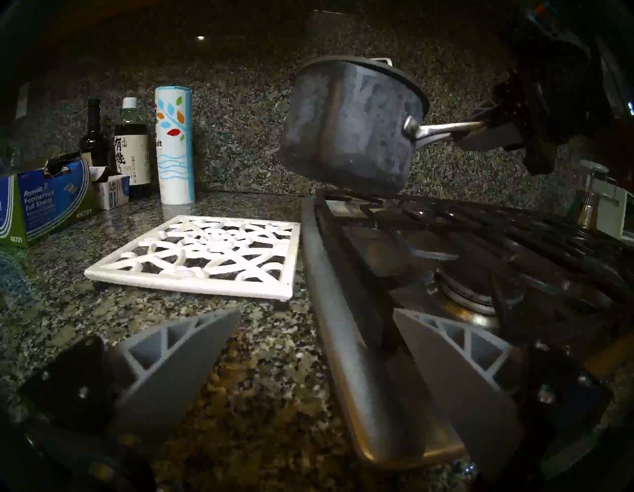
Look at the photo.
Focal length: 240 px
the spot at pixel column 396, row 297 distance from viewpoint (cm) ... 16.5
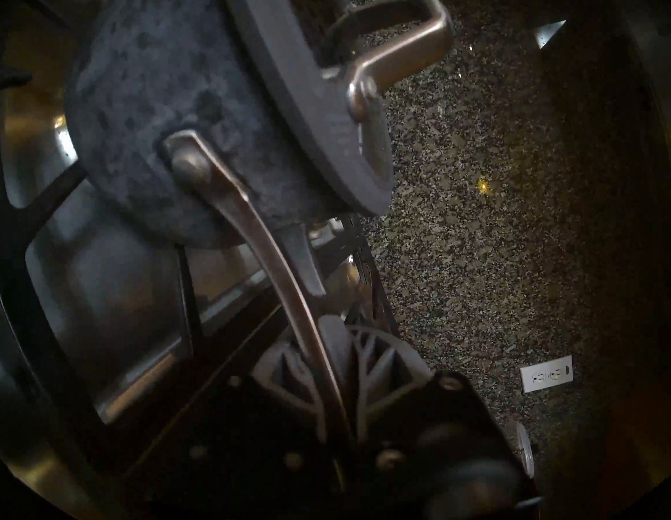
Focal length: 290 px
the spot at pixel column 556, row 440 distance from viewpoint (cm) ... 57.0
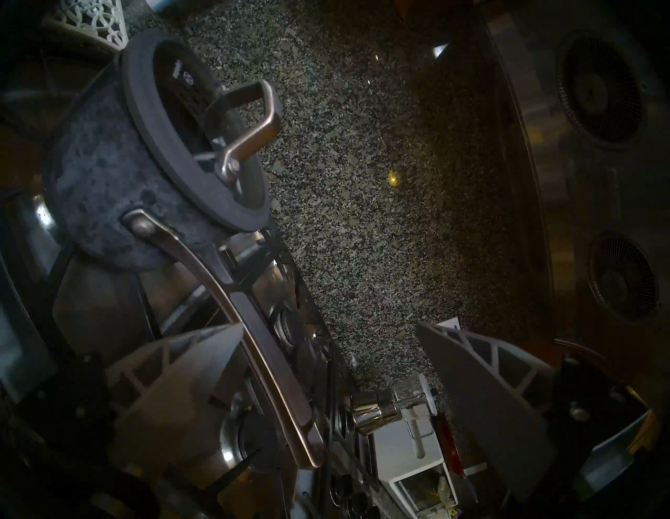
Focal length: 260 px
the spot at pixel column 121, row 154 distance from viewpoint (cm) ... 10.6
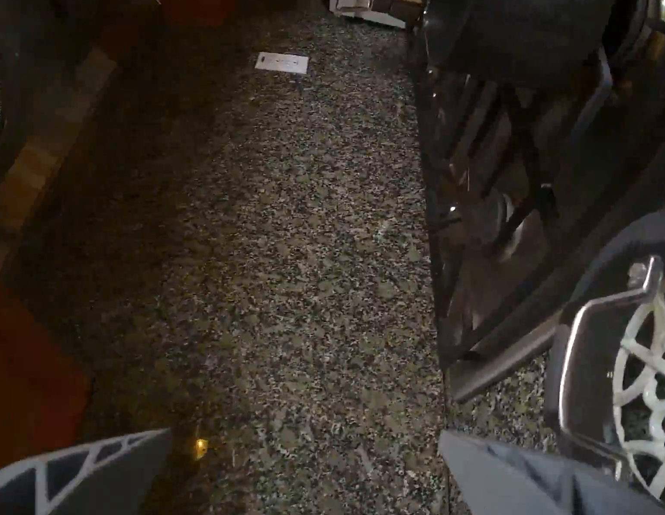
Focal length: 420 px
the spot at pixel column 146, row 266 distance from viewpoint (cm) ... 59.8
